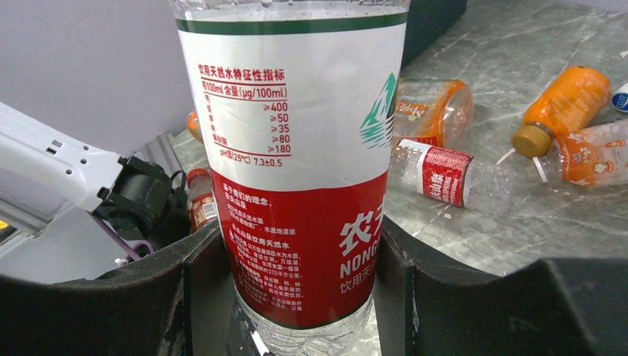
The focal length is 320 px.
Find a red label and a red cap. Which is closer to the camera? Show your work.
Red label: at (301, 244), depth ≈ 8.6 cm
Red cap: at (197, 172), depth ≈ 52.3 cm
Comparison: 8.6 < 52.3
Answer: red label
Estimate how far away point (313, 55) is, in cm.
6.3
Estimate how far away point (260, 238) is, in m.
0.088
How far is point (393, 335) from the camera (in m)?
0.092
